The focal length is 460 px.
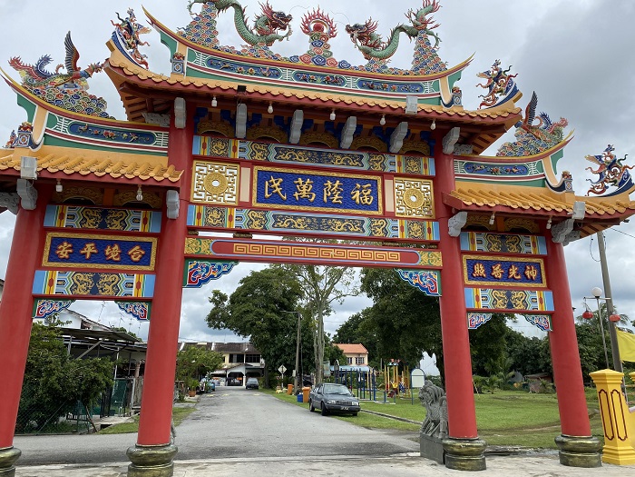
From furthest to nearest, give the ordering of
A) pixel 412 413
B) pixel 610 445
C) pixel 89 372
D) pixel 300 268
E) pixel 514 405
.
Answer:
1. pixel 300 268
2. pixel 514 405
3. pixel 412 413
4. pixel 89 372
5. pixel 610 445

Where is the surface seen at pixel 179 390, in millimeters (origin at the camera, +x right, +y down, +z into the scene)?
(-8585, 9402, 28734)

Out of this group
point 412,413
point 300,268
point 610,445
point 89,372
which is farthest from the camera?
point 300,268

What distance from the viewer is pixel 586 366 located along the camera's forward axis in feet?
111

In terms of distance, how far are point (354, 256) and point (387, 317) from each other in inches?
645

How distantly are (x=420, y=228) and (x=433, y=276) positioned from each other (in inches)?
34.8

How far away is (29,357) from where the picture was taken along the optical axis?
12.8 metres

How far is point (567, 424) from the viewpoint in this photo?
7777 millimetres

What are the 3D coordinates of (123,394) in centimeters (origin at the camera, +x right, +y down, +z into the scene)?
(-803, 647, 1919)

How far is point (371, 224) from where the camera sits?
8016 mm

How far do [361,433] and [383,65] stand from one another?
31.9 feet

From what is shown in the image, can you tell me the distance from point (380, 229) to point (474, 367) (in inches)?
1622

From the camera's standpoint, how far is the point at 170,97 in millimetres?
7371

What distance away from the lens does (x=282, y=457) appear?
8492 mm

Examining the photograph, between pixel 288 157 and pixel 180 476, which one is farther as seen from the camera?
pixel 288 157

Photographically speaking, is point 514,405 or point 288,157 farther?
point 514,405

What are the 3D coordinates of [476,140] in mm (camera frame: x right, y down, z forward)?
(3084, -1898, 8969)

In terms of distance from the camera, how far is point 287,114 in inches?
308

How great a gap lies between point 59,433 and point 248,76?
11.6 meters

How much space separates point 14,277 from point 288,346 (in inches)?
1561

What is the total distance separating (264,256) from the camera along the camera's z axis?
24.1 ft

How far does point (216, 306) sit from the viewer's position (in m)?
49.9

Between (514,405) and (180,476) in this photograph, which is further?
(514,405)
